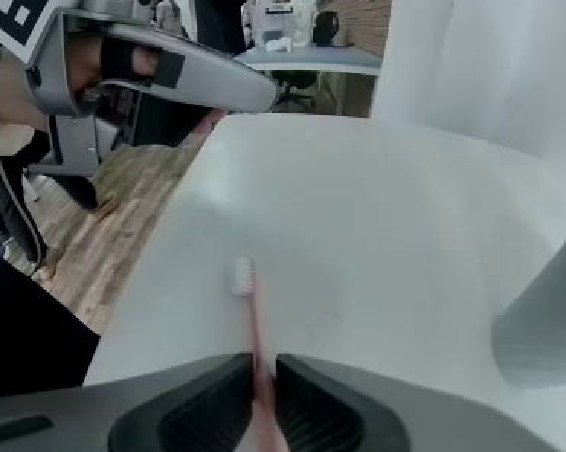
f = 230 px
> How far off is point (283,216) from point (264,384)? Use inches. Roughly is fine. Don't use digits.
Five inches.
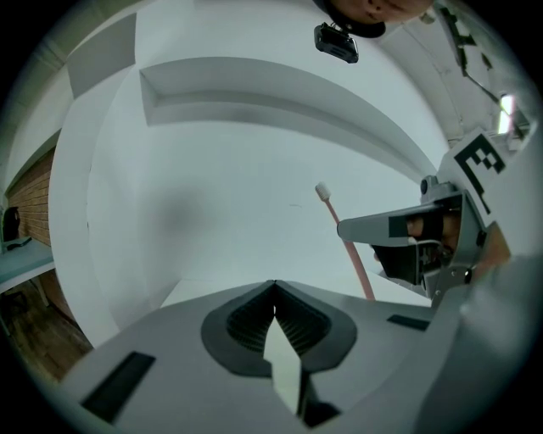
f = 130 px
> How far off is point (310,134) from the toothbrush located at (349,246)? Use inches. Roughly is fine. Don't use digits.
Eighteen inches.
